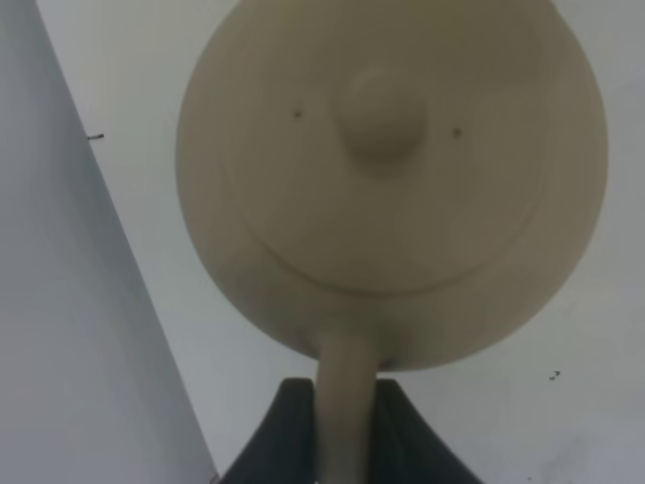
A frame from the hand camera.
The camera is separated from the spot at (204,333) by 31.5 centimetres.
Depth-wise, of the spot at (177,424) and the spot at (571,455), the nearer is the spot at (571,455).
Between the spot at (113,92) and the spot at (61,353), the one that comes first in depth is the spot at (113,92).
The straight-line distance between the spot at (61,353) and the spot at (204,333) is 8.1 centimetres.
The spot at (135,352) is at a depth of 34.0 centimetres.
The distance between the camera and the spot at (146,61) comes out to 25.0 centimetres.
